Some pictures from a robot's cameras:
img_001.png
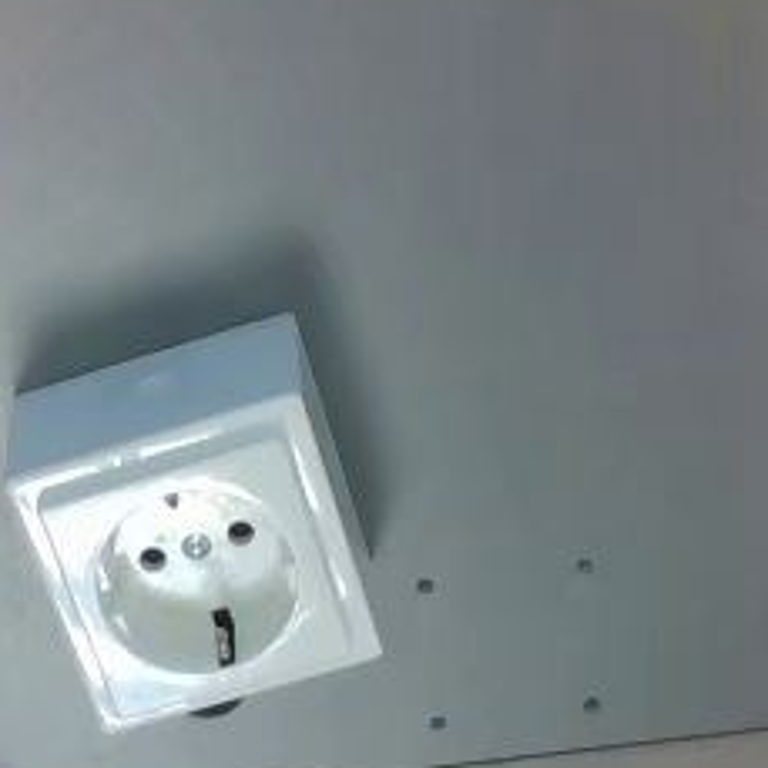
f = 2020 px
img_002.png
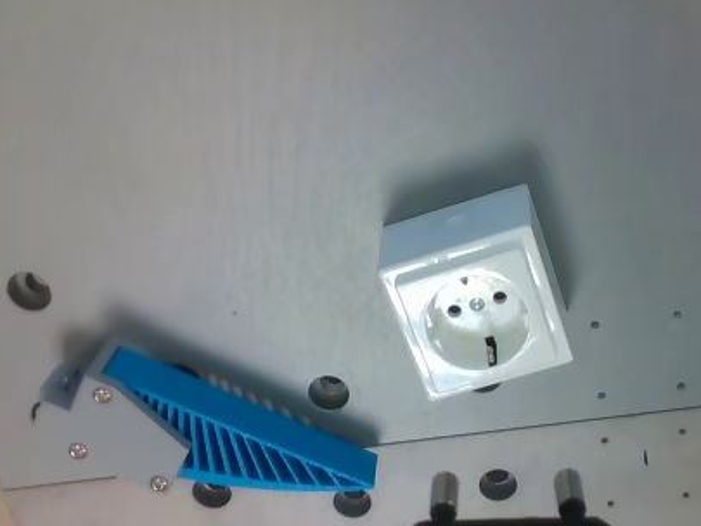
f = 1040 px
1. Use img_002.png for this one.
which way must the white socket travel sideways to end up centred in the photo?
Left
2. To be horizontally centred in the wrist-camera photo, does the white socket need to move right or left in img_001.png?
Right
